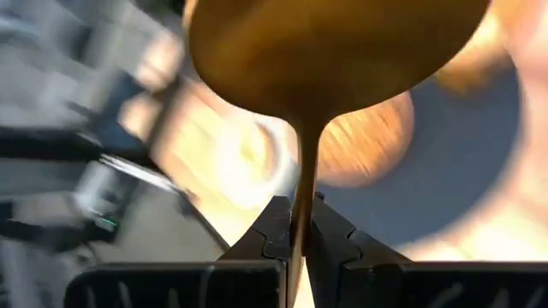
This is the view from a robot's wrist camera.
Which of the spot at (276, 131) or the spot at (173, 80) is the shorter distance from the camera?

The spot at (276, 131).

What is the Euclidean distance between the spot at (276, 131) and the spot at (283, 137)? Round it.

2 centimeters.

Figure out the depth difference between the spot at (188, 201) and the closer spot at (399, 106)
Round it.

27 centimeters.

